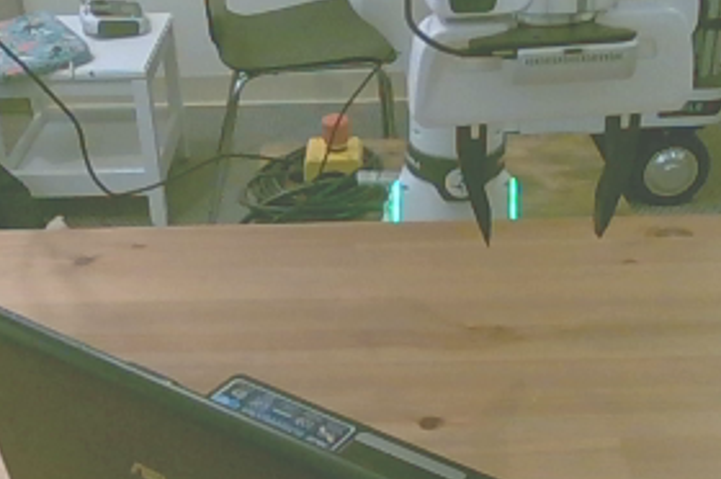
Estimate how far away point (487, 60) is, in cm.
68.9
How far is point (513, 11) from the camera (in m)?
0.652
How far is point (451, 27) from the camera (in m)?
0.667
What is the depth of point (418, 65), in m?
0.683
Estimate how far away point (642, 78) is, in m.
0.691
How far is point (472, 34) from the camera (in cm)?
66.9
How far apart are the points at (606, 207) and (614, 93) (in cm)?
8.8
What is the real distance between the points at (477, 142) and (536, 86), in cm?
5.7
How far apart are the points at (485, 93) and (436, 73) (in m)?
0.038
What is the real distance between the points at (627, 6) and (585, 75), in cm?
5.1
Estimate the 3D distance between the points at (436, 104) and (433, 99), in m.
0.004
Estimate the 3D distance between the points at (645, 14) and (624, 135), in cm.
8.7
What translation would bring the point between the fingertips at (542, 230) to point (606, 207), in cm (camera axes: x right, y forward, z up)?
4.3, -2.1, 1.6
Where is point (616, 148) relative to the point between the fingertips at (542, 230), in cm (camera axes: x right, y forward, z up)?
4.4, -4.3, 5.6
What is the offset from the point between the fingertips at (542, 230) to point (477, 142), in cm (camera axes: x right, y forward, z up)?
-5.6, -4.4, 6.0
